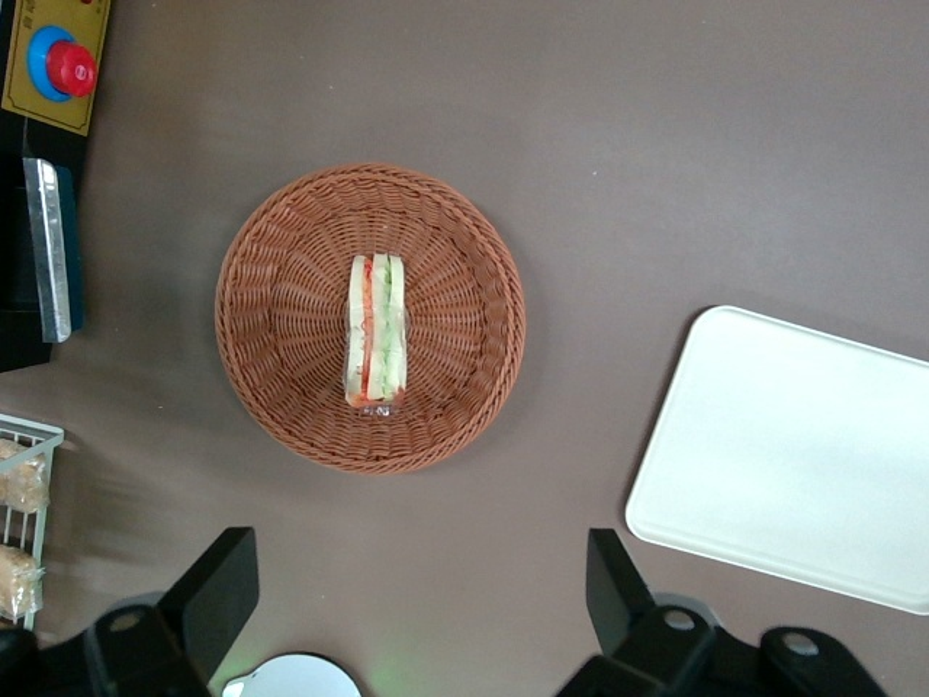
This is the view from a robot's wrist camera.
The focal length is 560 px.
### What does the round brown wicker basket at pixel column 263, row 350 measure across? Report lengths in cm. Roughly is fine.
29

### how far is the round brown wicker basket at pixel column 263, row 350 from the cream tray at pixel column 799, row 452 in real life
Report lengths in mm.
563

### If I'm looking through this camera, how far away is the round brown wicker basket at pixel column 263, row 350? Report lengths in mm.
565

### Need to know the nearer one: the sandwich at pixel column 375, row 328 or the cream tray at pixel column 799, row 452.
sandwich

